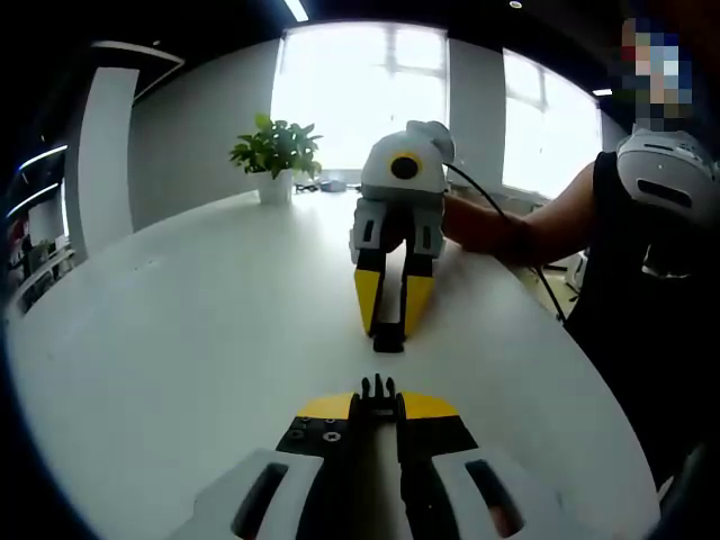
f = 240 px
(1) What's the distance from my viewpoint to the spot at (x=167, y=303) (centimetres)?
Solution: 20
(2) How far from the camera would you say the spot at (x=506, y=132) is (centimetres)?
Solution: 170
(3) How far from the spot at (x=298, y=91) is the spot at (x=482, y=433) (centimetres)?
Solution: 261
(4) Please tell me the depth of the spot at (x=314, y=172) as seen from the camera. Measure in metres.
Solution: 0.85
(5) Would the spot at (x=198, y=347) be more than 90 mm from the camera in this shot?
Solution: yes
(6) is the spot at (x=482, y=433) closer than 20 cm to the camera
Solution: yes
